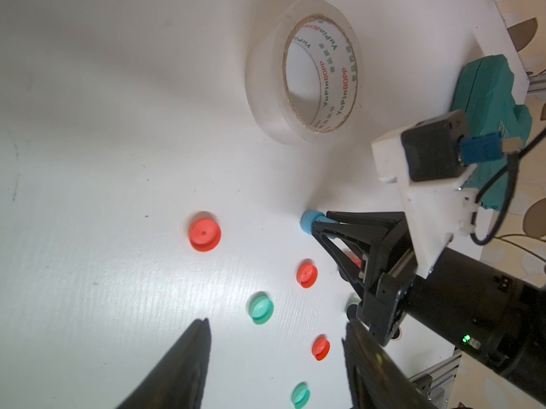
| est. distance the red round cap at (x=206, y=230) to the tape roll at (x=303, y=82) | 0.161 metres |
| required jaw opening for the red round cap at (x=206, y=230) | 0.026 metres |
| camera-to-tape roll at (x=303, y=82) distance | 0.227 metres |
